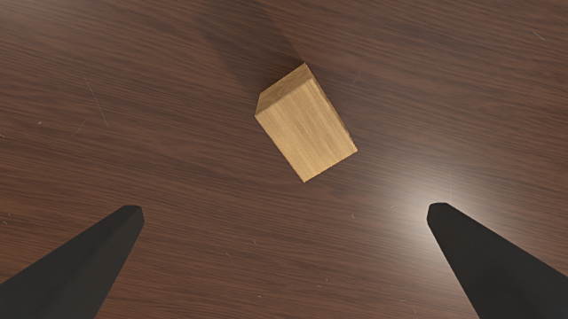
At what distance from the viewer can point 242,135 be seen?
25.3cm

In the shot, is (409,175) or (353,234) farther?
(353,234)

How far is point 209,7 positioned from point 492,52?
195 mm

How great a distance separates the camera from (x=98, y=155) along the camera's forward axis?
260mm

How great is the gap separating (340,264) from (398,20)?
21.2 centimetres

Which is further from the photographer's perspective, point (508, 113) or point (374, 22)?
point (508, 113)

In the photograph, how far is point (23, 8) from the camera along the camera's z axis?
8.48 inches

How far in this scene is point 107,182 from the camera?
0.885 feet

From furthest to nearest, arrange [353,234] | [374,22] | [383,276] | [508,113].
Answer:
[383,276]
[353,234]
[508,113]
[374,22]

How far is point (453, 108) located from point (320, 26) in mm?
117

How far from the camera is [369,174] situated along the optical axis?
10.55 inches

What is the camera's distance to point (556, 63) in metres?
0.23

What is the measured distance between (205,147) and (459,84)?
19.4 cm

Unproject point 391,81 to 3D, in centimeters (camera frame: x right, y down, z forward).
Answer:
(7.8, -5.6, 23.7)

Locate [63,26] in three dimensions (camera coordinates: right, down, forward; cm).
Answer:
(-14.7, -8.9, 22.0)

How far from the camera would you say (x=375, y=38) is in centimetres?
22.4

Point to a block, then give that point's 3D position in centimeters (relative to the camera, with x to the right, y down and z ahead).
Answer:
(303, 123), at (1.2, -2.1, 19.0)

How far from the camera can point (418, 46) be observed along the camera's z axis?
22.7 centimetres
